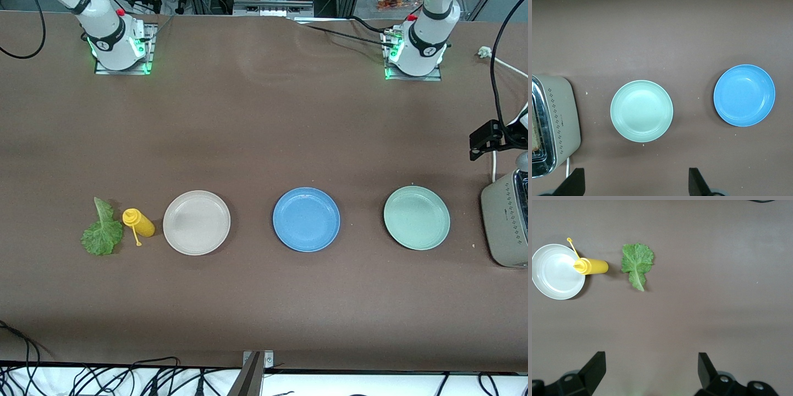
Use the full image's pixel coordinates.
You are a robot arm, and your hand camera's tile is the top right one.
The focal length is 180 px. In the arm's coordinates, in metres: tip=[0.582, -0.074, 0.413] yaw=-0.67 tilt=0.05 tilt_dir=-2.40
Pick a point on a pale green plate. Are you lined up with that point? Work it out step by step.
Pale green plate: pixel (641, 111)
Going straight down, the gripper lands at: (646, 106)
Error right in the image ≈ -0.014 m
Error up in the image ≈ -0.014 m
Image right, in the arm's axes = (cos(yaw), sin(yaw)) = (cos(-0.67), sin(-0.67)) = (0.784, -0.621)
Image up, in the arm's axes = (-sin(yaw), cos(yaw)) = (0.621, 0.784)
Move = error right × image right + error up × image up = -0.014 × (0.784, -0.621) + (-0.014) × (0.621, 0.784) = (-0.020, -0.002) m
Goal = tip + move = (0.582, -0.074) + (-0.020, -0.002) = (0.562, -0.076) m
Length of the move = √((-0.020)² + (-0.002)²) = 0.02010 m
Lined up (within 0.02 m)? 0.02010 ≥ 0.02, so no
